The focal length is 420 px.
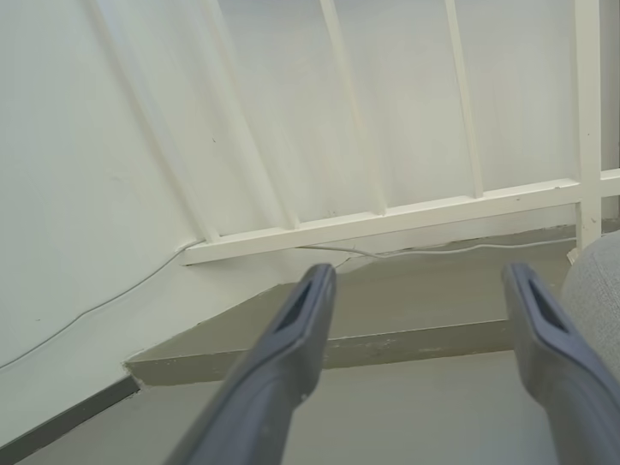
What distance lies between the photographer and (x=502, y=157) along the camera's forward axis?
3.025ft

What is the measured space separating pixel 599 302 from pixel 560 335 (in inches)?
13.62

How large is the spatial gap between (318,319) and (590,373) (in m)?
0.056

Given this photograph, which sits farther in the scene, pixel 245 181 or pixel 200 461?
pixel 245 181

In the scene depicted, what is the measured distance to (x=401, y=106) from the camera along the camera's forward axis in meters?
0.948

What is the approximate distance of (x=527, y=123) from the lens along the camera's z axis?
34.38 inches

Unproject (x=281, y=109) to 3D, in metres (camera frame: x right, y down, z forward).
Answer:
(-0.061, -0.286, 1.017)

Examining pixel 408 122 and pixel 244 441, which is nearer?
pixel 244 441

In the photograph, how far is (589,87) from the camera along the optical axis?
60.1 centimetres

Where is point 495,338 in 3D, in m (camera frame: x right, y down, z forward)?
(0.331, 0.193, 0.700)

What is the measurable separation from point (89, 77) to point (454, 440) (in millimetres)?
886

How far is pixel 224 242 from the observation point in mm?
946

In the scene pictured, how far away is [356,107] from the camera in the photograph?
74.0cm

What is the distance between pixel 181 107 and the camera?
0.921 metres

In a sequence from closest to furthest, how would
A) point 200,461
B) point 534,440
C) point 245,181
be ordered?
point 200,461, point 534,440, point 245,181

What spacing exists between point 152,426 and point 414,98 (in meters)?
0.873

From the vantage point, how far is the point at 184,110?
924 millimetres

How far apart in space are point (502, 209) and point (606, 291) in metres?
0.408

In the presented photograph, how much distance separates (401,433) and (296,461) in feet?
0.564

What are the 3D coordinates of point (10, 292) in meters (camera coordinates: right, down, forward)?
(-0.530, 0.109, 0.868)

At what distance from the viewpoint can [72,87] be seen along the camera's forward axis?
0.844 meters

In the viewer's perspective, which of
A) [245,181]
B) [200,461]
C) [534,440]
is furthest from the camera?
[245,181]
